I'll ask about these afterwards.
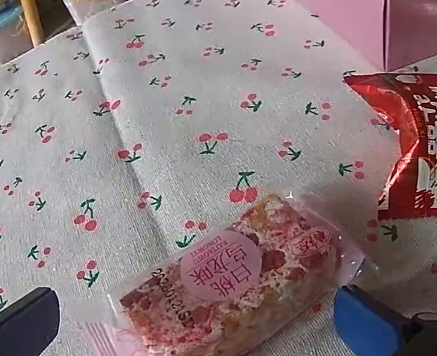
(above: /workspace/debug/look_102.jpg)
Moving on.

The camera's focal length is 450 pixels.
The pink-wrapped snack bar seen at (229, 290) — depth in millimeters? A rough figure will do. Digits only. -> 138
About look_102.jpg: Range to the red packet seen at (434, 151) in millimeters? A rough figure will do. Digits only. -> 158
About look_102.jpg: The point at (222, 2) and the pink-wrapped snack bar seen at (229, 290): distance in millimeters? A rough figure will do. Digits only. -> 237
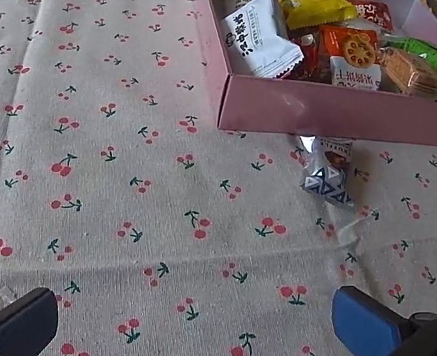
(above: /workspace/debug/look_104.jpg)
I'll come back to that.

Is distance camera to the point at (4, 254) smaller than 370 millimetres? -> Yes.
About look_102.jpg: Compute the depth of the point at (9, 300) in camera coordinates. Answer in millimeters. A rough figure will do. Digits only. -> 184
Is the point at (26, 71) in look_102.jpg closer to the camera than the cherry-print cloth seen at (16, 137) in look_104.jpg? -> No.
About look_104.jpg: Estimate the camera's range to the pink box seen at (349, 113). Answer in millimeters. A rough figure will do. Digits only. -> 300
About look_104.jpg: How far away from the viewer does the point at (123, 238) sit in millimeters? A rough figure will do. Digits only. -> 234
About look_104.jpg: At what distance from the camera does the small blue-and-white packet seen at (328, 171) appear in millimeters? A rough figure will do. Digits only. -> 271
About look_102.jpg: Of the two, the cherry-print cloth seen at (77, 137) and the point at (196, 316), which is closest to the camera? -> point at (196, 316)
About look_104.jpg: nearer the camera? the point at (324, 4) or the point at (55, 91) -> point at (55, 91)
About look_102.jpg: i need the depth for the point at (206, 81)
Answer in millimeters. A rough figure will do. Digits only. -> 250
